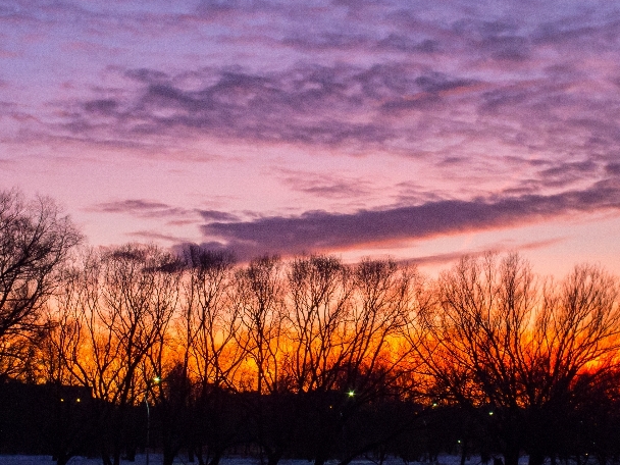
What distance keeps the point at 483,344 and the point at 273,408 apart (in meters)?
19.2

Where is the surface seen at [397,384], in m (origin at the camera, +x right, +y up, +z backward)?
(5.09, -8.87, -56.12)

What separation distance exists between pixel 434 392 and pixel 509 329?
431 inches

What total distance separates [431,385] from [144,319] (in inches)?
773

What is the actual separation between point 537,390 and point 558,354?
10.5ft

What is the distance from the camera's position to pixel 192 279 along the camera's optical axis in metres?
49.4

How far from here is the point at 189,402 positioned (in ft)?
160

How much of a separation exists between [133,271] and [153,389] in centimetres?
597

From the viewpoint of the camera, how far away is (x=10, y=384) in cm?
4927

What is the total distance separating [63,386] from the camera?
153 feet

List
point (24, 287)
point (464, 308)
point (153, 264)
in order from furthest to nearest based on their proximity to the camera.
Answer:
point (464, 308), point (153, 264), point (24, 287)

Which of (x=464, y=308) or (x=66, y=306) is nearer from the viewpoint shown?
(x=66, y=306)

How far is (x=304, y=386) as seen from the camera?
54.3m

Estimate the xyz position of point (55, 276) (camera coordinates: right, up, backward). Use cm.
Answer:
(-1102, -192, -4234)

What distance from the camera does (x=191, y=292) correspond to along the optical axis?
162ft

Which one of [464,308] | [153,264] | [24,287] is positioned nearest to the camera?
[24,287]

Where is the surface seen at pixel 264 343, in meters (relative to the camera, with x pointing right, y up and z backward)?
(-2.44, -5.98, -52.41)

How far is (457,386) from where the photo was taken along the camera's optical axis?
5895cm

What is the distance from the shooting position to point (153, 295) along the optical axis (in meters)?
47.4

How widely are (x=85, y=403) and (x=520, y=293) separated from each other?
32.8m

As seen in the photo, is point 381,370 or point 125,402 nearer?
point 125,402

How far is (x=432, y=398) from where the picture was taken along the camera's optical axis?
188 feet

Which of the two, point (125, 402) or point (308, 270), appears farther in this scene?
point (308, 270)
